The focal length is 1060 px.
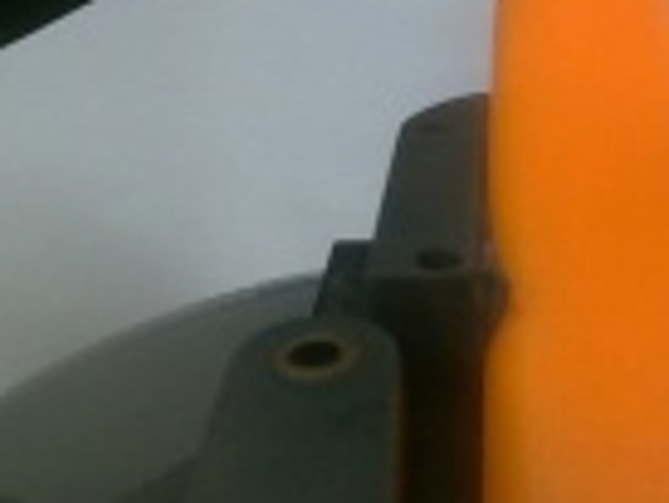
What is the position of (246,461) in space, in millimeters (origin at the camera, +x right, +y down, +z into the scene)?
(-5, 12, 64)

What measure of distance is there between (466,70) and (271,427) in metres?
0.254

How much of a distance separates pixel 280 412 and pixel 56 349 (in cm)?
21.0

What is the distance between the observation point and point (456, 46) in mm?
321

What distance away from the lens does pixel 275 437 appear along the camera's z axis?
0.216 ft

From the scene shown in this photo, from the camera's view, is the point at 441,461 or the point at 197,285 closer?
the point at 441,461

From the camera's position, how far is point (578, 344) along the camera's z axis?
7.5 cm

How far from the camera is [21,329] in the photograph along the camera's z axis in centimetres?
27.9

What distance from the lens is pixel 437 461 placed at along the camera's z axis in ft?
0.265

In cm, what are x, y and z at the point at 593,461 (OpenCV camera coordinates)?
(1.7, 1.4, 6.9)

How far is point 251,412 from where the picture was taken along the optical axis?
69 mm

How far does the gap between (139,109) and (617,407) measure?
296 millimetres

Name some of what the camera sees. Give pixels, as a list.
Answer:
- orange shaft (607, 271)

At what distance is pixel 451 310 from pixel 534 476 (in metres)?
0.014

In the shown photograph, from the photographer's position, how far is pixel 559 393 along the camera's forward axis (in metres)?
0.073

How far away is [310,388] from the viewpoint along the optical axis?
0.070 metres
